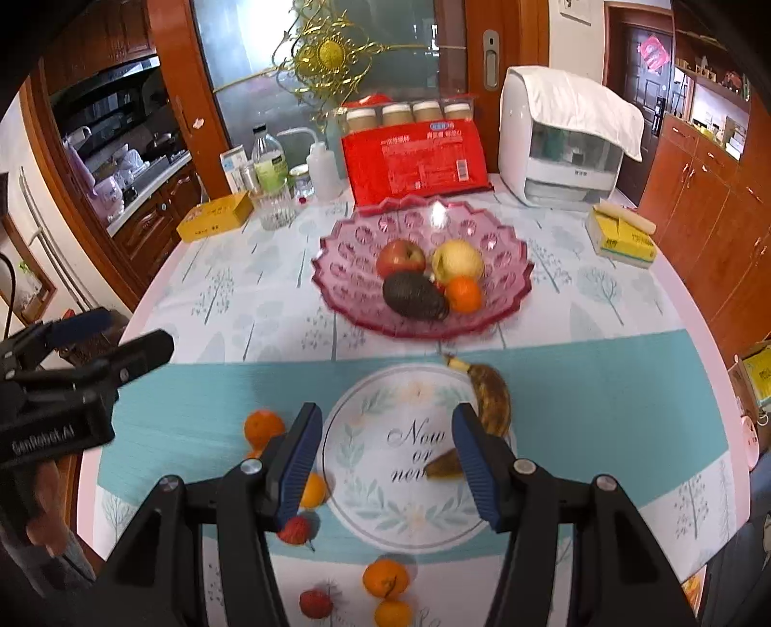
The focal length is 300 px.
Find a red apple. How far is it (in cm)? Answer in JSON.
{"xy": [400, 255], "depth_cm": 36.7}
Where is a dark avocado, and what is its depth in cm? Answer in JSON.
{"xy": [410, 294], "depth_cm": 33.0}
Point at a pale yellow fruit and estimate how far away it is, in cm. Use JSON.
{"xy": [456, 257], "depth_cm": 34.4}
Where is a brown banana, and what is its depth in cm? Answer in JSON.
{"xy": [491, 390], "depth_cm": 28.1}
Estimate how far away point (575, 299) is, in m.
0.37
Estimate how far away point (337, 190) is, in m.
0.59
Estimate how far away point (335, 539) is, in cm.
22.8
